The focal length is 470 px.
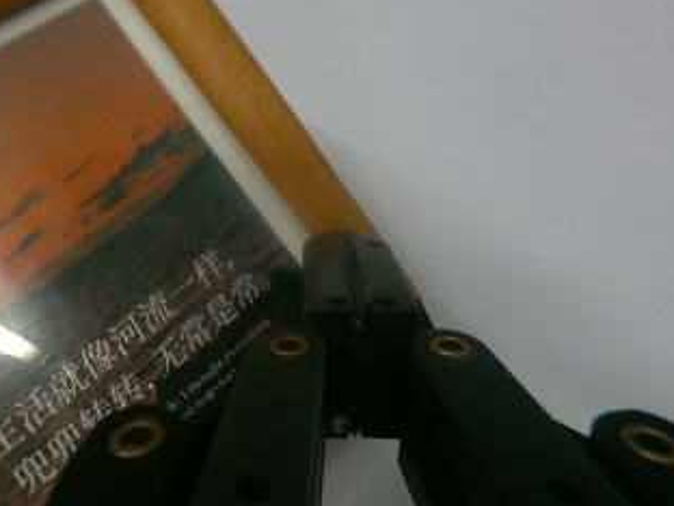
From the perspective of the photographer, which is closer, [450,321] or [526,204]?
[450,321]

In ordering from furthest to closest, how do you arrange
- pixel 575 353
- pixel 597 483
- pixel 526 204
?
pixel 526 204
pixel 575 353
pixel 597 483

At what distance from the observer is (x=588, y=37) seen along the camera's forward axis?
0.654 ft

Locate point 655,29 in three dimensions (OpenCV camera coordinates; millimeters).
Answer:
(130, -92, 203)

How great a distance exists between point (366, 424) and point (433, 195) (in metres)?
0.096

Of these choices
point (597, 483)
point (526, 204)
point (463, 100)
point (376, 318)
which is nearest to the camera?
point (597, 483)

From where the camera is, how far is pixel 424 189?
0.159m

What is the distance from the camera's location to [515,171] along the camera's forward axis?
0.164m

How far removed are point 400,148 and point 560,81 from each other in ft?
0.234

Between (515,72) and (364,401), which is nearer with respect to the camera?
(364,401)

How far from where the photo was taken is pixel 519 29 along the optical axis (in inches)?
7.94

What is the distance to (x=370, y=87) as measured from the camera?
183 mm

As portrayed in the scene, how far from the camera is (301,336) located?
72mm

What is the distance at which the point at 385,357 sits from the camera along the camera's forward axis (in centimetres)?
7.8

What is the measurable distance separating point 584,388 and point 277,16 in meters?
0.183

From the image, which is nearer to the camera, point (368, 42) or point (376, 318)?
point (376, 318)

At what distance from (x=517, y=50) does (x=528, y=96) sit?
0.086 ft

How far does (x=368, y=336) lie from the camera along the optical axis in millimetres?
77

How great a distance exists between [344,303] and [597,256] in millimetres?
104

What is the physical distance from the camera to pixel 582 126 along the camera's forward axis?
17.5 centimetres

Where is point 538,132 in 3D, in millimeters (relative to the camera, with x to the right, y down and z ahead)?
(71, -43, 173)

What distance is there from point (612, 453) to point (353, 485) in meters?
0.070

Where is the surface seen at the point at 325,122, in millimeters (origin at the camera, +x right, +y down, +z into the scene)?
(-5, -48, 173)
